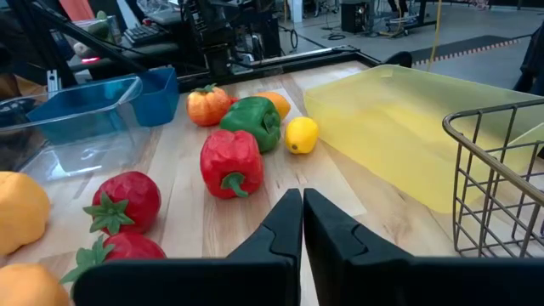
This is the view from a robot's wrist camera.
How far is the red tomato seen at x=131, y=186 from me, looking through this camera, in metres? 0.283 metres.
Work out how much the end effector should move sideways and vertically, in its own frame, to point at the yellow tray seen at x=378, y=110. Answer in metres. Right by 0.166 metres and down by 0.040 metres.
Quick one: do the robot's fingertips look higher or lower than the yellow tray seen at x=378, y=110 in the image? Lower.
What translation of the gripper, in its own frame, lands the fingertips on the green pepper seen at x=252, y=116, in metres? Left by 0.044 metres, down by 0.027 metres and forward by 0.276 metres.
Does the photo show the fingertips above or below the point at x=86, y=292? Above.
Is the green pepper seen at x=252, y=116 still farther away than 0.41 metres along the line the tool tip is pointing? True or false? False.
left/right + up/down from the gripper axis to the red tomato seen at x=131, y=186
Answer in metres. Left by 0.161 metres and down by 0.074 metres.
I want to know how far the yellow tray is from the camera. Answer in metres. 0.478 metres.
